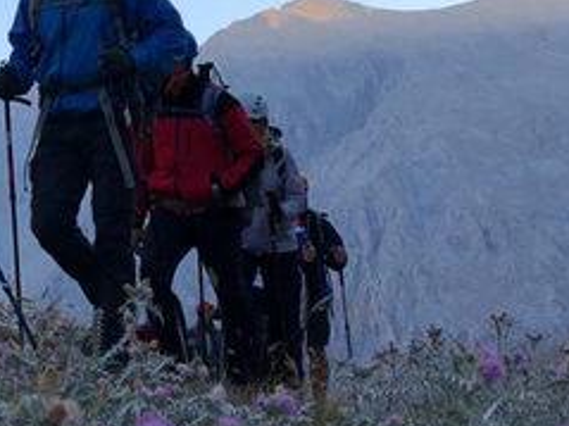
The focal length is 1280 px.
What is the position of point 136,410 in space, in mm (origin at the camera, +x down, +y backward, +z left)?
(455, -2983, 342)

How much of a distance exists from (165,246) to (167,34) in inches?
53.8

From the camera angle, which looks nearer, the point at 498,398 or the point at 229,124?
the point at 498,398

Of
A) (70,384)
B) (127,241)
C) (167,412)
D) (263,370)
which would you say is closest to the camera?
(70,384)

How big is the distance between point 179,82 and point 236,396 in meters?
2.35

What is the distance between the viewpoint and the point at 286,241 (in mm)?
9305

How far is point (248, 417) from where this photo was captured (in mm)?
3160

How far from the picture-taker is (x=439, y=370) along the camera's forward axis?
4005 millimetres

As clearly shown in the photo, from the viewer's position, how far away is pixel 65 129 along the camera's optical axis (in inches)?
265

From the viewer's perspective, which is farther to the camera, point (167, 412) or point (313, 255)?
point (313, 255)

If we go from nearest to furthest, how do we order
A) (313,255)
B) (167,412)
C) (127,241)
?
(167,412)
(127,241)
(313,255)

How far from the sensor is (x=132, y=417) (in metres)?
3.08

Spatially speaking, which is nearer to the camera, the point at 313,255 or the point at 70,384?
the point at 70,384

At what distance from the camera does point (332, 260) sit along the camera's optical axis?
12243mm

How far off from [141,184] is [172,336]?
2.94ft

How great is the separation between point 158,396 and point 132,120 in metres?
3.56

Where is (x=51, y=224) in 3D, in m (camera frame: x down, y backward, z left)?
(0.07, -6.67, 1.22)

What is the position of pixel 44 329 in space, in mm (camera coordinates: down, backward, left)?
(254, -2754, 518)

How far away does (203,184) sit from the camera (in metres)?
7.51

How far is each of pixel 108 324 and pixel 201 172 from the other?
1.46 m

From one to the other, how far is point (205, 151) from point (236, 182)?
0.31 meters

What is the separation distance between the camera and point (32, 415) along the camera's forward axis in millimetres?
1321

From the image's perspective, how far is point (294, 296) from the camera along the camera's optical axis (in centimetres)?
945
